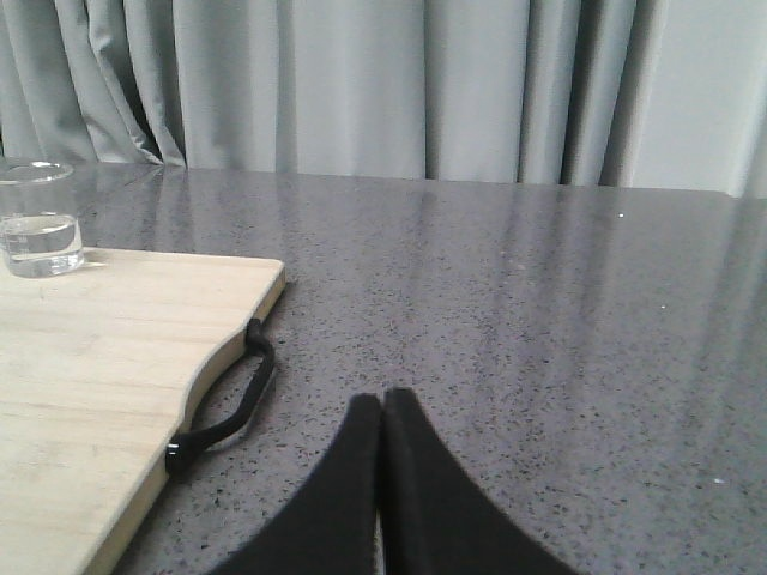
vertical offset, wrist-cam image, gripper line to the black strap handle
Answer in cm. Answer in JSON. Use signs: + is up.
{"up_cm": -7.3}
For alignment with the black strap handle, what lateral step should the arm take? Answer in cm. Answer in JSON. Use signs: + is right.
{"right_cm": -7.8}
What is the depth gap between the gripper fingertips and the black strap handle, along the approach direction only? Answer in cm. Answer in JSON.
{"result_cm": 9.3}
